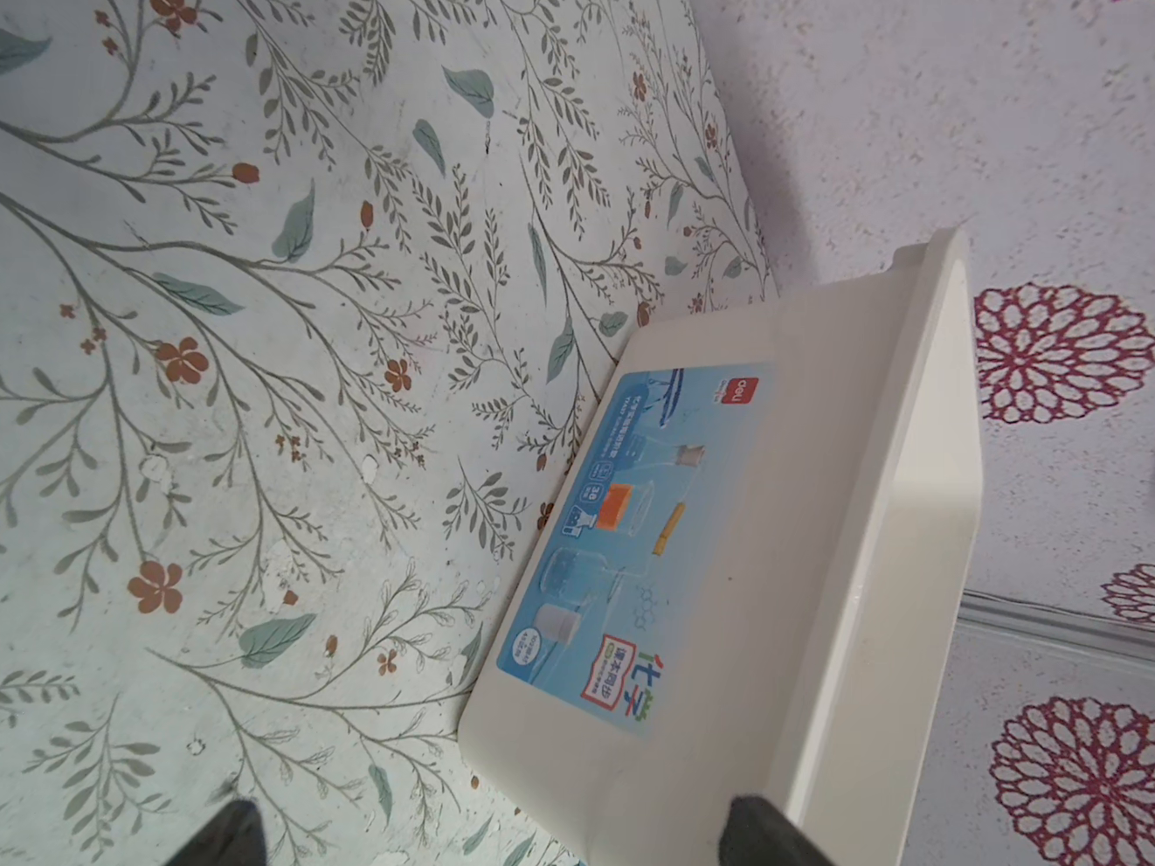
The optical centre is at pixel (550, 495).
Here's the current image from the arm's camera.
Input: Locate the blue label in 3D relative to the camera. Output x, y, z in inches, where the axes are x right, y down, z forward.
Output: 2.0, 1.9, 11.2
